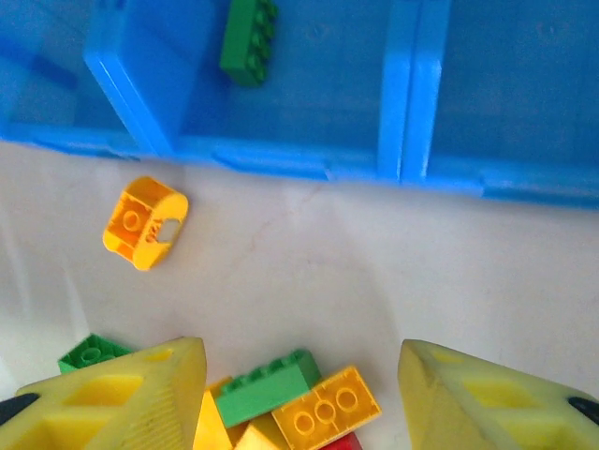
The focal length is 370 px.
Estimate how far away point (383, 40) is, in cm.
25.5
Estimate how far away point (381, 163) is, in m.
0.19
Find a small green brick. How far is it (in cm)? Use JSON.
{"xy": [94, 351], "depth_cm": 28.2}
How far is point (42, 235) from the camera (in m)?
0.33
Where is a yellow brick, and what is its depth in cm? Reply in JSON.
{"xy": [340, 403], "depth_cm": 22.6}
